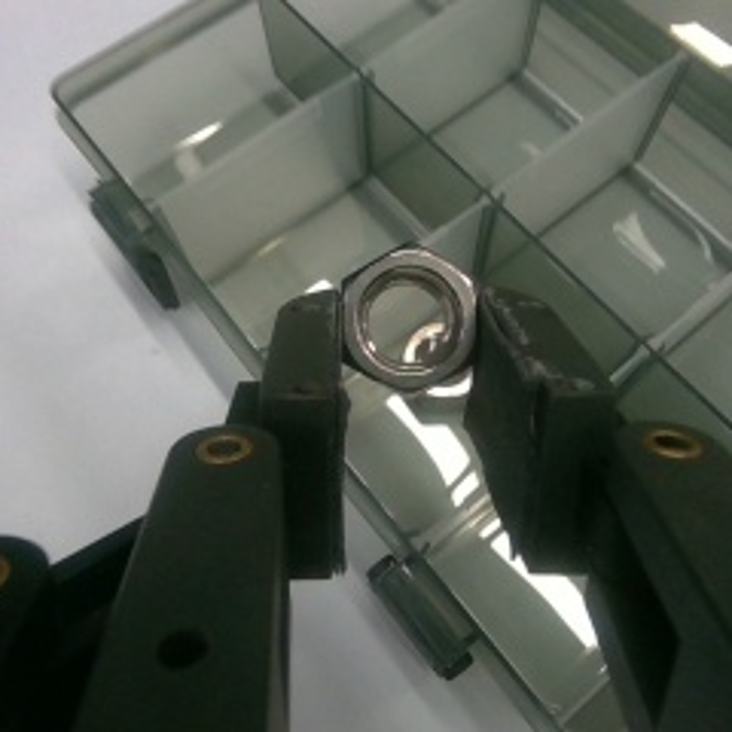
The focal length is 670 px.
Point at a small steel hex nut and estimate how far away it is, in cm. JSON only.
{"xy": [410, 266], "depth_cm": 10.7}
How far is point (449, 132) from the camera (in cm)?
20.6
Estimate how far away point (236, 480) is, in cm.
6.9
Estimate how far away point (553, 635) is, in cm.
15.3
